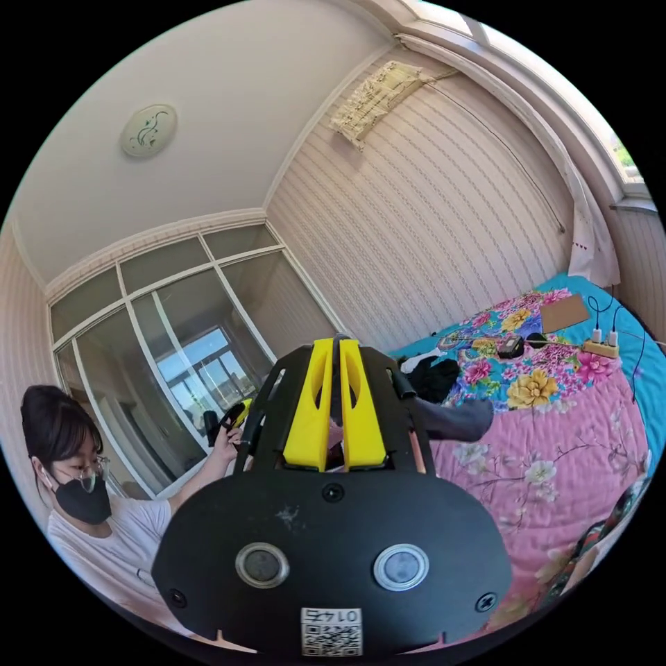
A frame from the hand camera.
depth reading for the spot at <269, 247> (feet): 6.6
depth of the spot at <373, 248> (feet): 5.3
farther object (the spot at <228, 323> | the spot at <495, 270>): spot at <228, 323>
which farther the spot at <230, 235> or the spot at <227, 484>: spot at <230, 235>
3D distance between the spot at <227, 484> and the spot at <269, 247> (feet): 7.8
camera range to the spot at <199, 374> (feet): 4.4
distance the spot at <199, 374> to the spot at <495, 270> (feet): 7.9
